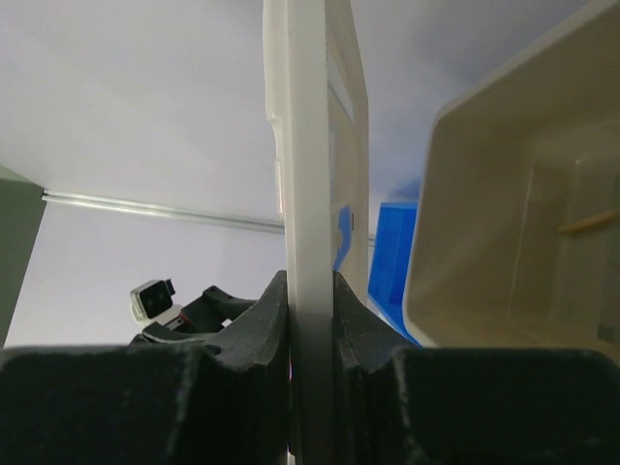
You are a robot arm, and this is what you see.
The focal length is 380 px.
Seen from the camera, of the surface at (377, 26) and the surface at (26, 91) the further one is the surface at (26, 91).
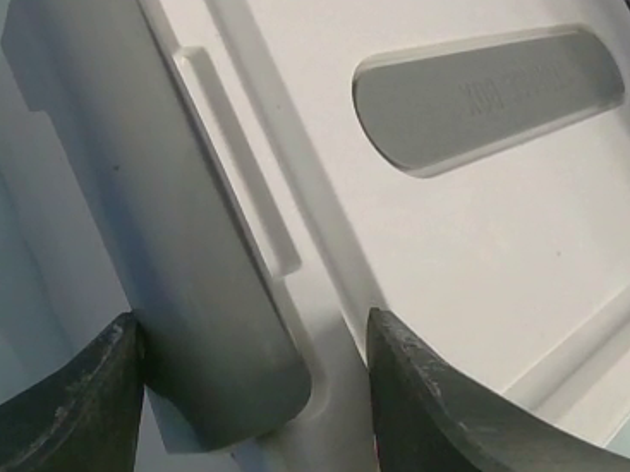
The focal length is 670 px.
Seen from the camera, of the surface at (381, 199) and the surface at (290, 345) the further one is the surface at (381, 199).
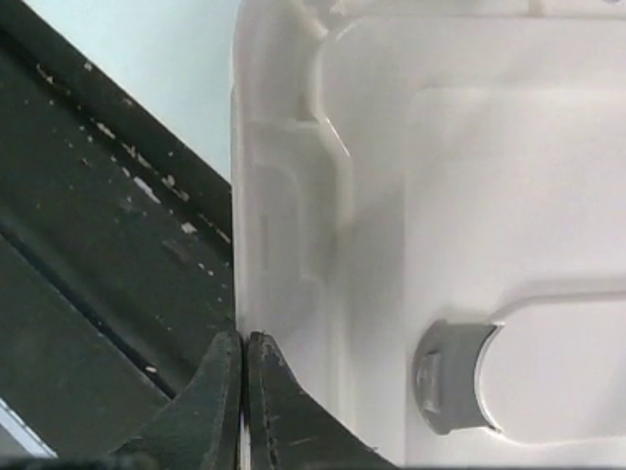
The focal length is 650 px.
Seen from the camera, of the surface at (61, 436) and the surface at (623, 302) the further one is the surface at (61, 436).
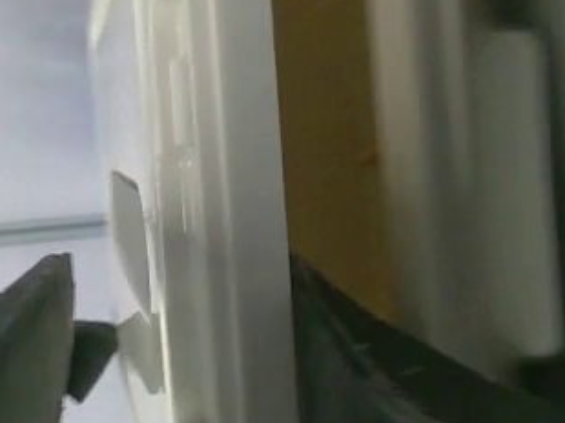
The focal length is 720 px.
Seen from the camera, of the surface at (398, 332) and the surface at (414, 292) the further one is the surface at (414, 292).
